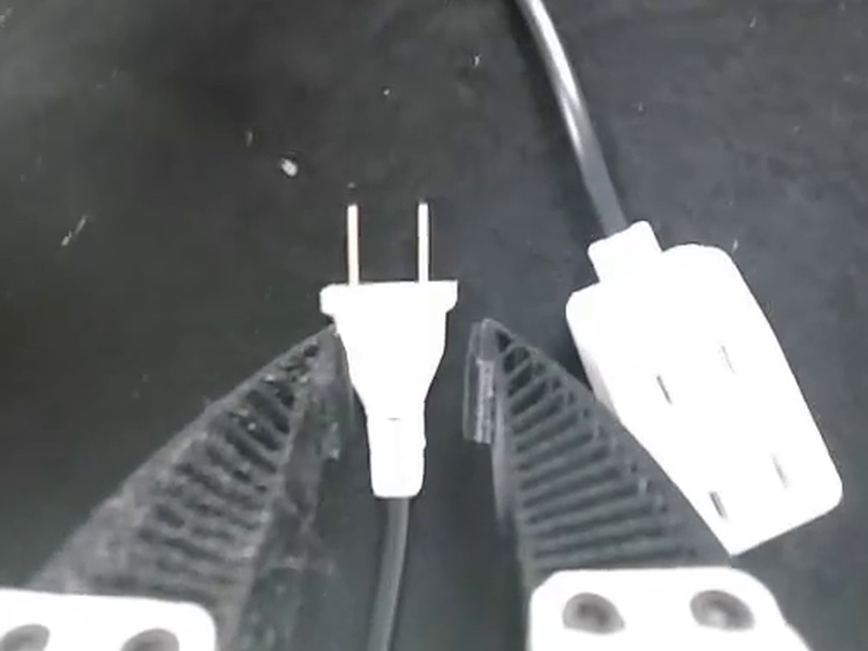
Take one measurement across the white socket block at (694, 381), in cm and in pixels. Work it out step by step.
Physical size ≈ 5.6 cm
Edge pixels: (620, 233), (772, 537)
Apparent size = √((772 - 620)² + (537 - 233)²) = 340 px
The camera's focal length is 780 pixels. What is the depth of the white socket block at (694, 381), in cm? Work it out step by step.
Depth = focal length · physical size / apparent size = 780 · 5.6 / 340 = 12.8 cm
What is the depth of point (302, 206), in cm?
15.0
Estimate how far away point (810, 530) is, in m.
0.149
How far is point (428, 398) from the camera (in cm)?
15.0
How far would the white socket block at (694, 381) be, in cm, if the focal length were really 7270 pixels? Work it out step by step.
Depth = focal length · physical size / apparent size = 7270 · 5.6 / 340 = 119.7 cm
